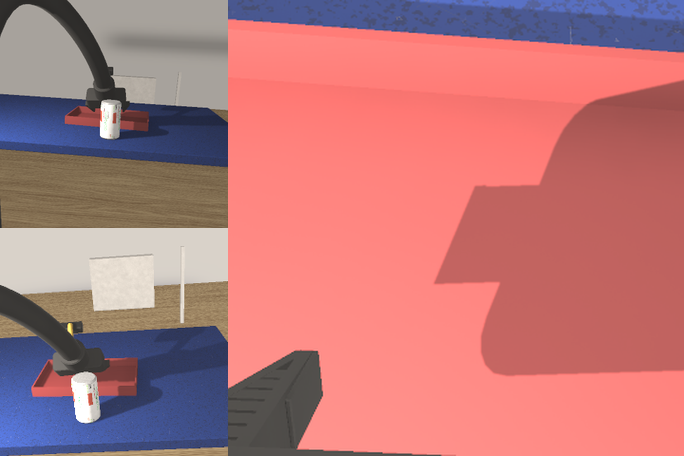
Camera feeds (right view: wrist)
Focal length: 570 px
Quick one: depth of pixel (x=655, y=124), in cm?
23 cm from the camera.
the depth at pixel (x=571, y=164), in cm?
About 22 cm.
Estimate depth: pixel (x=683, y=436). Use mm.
The depth is 181 mm.
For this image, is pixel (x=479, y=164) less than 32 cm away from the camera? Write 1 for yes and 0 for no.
1
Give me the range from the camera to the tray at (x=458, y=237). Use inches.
Depth: 8 in.
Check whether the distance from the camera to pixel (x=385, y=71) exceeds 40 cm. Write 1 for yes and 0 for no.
0
